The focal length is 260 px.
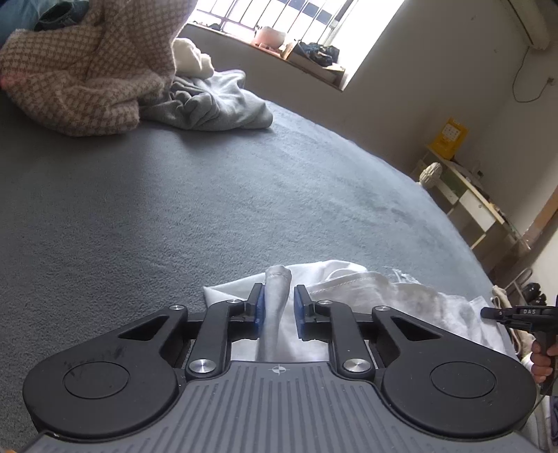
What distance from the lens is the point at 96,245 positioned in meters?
0.151

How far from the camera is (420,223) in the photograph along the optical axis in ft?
1.909

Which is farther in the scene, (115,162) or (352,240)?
(352,240)

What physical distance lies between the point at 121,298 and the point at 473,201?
1.623 meters

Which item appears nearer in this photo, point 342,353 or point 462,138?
point 342,353

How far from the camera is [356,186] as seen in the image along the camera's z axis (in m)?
0.517

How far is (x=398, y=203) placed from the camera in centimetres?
59.2

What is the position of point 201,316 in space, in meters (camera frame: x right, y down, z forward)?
(-0.030, 0.033, 0.090)

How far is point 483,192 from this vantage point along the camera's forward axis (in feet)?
4.331

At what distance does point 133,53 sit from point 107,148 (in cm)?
20.8

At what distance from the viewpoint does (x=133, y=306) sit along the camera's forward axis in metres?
0.139

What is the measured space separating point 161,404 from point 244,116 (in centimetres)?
45.7

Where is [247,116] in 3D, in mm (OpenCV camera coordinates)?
(-59, -202, 438)

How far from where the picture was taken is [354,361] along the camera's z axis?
0.064 metres

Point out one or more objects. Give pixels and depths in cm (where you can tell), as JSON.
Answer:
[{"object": "blue-grey blanket", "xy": [243, 194], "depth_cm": 29.0}, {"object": "white garment", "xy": [400, 299], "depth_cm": 23.2}, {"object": "pink-and-cream checked knit", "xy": [80, 70]}, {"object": "barred window", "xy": [279, 17]}, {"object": "low wooden shelf", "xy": [467, 198], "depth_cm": 123.5}, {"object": "crumpled grey garment", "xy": [212, 101], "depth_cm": 34.7}]

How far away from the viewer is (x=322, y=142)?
0.636 m

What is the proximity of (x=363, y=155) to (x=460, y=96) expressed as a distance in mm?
1345

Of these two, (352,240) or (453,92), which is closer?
(352,240)
